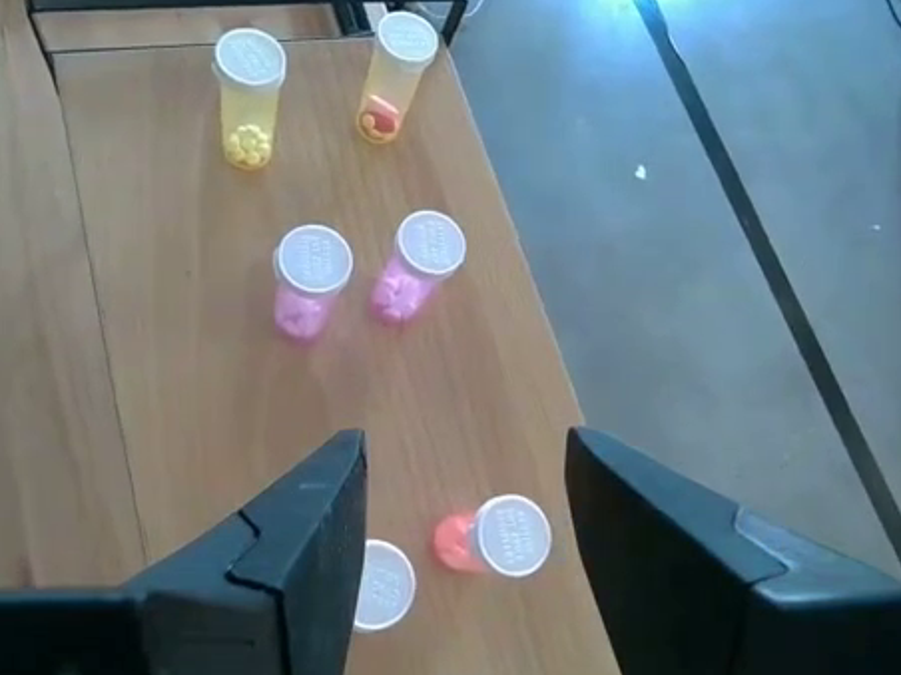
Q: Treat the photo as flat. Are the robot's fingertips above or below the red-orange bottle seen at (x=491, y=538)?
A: above
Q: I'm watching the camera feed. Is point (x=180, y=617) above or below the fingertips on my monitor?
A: below
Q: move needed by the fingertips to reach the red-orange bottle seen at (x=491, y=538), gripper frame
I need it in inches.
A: right: 0.5, down: 3.1, forward: 3.2
